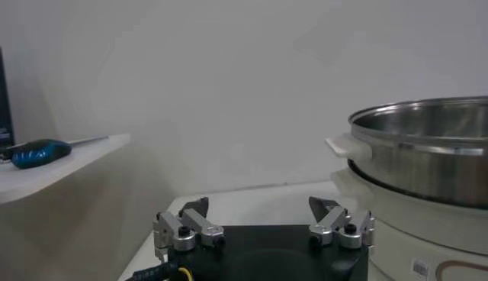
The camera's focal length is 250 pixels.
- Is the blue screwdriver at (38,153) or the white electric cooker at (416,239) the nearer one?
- The white electric cooker sits closer.
